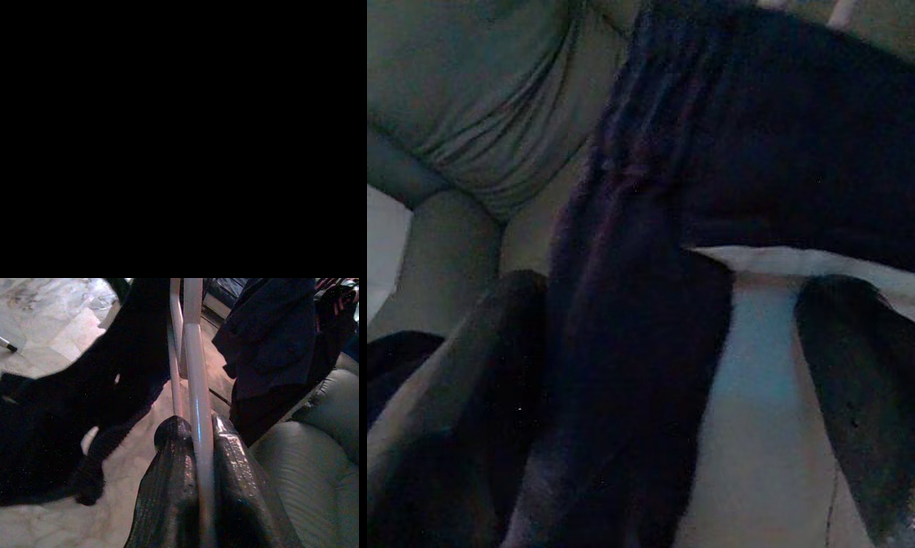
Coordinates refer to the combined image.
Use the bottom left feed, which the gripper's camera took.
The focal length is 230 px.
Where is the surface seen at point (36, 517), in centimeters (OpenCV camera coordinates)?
(-41.1, 30.5, 65.4)

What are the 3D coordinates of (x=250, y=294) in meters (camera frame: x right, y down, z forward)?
(0.176, -0.287, 0.556)

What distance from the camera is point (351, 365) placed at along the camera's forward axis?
0.79 metres

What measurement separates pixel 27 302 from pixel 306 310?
3.768 feet

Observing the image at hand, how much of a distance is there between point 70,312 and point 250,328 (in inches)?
37.58

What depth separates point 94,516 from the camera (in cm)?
71.5

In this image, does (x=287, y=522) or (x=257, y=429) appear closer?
(x=287, y=522)

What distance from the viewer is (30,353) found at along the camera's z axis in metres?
0.91

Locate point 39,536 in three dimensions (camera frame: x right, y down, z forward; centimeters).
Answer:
(-39.1, 34.9, 63.2)

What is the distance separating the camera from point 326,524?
1.684 ft

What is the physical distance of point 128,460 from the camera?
0.85 m

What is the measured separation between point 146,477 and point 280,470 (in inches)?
23.81

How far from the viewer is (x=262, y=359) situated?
0.52 m

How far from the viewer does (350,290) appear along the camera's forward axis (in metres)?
0.49

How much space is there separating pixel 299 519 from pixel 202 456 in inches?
21.42

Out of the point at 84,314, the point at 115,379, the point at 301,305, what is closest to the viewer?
the point at 115,379

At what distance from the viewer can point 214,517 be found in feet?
0.20

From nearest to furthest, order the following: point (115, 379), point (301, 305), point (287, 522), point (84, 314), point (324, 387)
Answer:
point (287, 522) → point (115, 379) → point (301, 305) → point (324, 387) → point (84, 314)

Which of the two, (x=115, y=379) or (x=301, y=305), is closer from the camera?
(x=115, y=379)

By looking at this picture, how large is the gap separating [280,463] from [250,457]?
0.61m

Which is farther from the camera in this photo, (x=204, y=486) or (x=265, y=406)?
(x=265, y=406)

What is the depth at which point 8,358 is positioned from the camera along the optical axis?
33.96 inches

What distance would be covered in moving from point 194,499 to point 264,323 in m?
0.54
